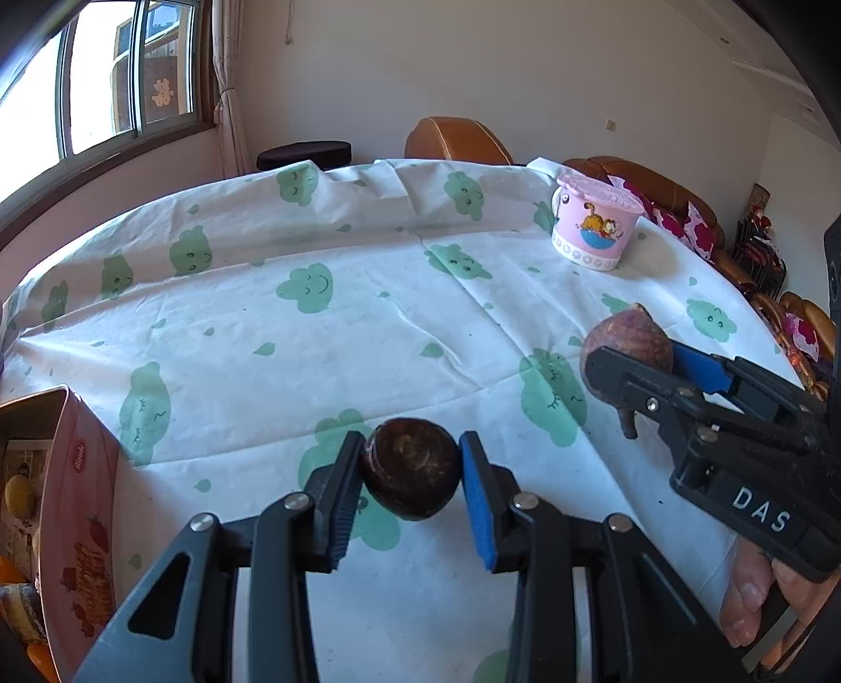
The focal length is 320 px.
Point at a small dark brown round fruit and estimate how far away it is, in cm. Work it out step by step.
Position in the image: (410, 465)
Endpoints: (369, 438), (453, 494)
Size in pixels = √((453 − 369)² + (494 − 438)²) = 101 px
True size ≈ 3.4 cm
Depth = focal length × true size / size in pixels = 320 × 3.4 / 101 = 10.8 cm
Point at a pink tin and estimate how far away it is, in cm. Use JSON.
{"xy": [597, 217], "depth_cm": 25.7}
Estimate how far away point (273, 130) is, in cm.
170.0
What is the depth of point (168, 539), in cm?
9.5
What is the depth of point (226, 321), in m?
0.194
